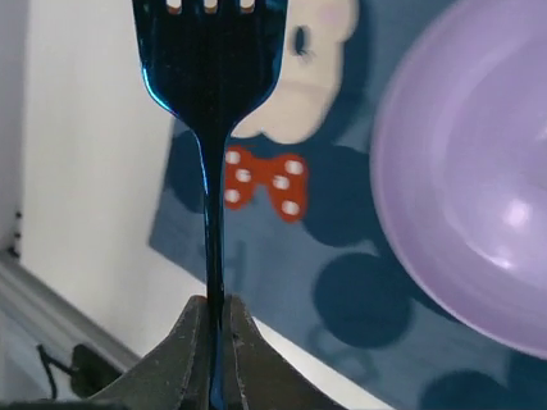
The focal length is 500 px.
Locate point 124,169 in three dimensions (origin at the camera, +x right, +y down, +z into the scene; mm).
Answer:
(-139, -33, 462)

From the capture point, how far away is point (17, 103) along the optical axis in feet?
1.97

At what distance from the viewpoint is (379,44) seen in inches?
12.35

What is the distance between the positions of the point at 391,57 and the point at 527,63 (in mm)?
74

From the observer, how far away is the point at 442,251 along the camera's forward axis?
0.30m

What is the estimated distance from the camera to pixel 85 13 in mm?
453

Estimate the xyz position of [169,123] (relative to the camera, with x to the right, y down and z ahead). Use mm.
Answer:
(-87, -68, 420)

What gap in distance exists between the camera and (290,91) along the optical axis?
0.35 m

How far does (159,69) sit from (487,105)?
9.17 inches

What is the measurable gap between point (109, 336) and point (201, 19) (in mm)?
500

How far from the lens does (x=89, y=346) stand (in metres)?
0.55

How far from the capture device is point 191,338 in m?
0.10

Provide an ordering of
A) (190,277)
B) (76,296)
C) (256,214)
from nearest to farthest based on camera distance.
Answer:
(256,214) < (190,277) < (76,296)

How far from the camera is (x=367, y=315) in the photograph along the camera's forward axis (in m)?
0.35

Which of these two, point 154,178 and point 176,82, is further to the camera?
point 154,178

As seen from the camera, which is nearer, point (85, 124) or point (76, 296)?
point (85, 124)

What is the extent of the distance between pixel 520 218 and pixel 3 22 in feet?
1.82

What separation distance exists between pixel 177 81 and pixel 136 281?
0.41 m

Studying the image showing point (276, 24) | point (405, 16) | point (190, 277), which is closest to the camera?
point (276, 24)

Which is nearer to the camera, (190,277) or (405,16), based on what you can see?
(405,16)

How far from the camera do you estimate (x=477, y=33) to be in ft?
0.89

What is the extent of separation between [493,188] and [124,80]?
31.2 cm

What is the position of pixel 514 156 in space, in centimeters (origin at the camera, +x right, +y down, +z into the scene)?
(12.9, -2.5, 28.2)
